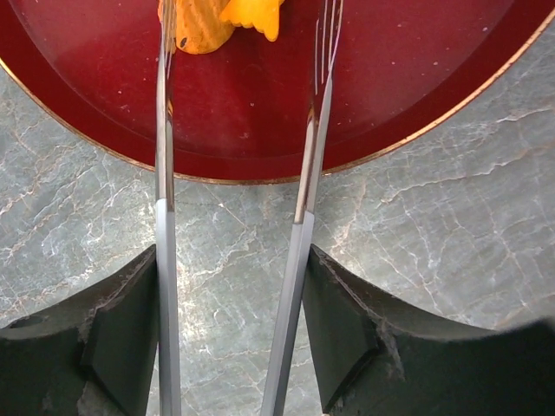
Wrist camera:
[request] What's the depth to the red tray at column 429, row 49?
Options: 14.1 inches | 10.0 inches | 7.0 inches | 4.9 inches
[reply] 7.0 inches
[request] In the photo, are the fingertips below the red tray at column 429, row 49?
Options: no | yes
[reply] yes
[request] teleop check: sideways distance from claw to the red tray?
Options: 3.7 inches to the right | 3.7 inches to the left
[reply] 3.7 inches to the right
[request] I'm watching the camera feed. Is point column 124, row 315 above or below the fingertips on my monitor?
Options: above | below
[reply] below
